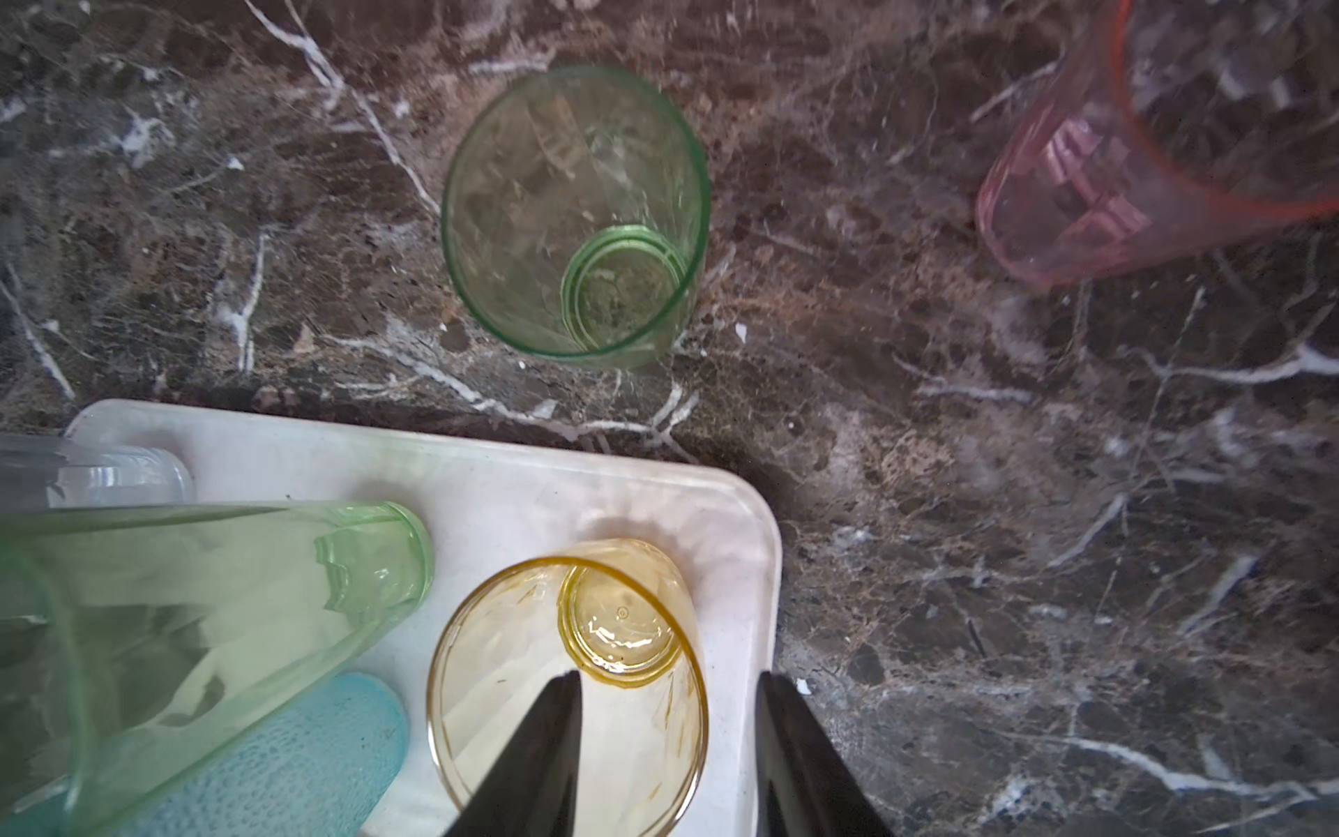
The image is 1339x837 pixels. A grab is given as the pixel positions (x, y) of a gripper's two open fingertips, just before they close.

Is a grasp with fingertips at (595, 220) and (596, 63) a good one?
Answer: Yes

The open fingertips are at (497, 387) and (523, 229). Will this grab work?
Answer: No

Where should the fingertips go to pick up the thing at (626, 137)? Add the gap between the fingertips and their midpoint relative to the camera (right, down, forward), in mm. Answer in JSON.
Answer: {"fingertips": [[602, 312], [605, 425]], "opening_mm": 37, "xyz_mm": [-21, -20, 168]}

